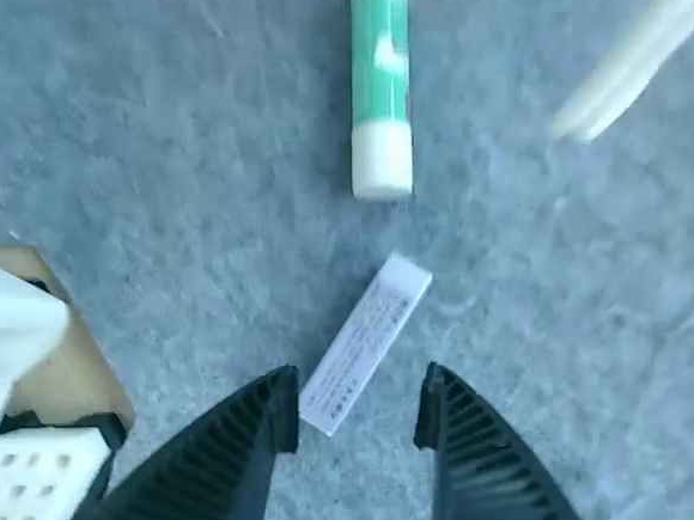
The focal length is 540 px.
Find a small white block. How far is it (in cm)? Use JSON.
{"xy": [365, 344], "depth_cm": 16.9}
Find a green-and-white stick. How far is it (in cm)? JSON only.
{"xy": [382, 63], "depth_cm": 17.8}
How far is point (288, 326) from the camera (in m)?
0.185
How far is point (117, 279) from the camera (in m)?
0.189
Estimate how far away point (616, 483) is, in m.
0.174
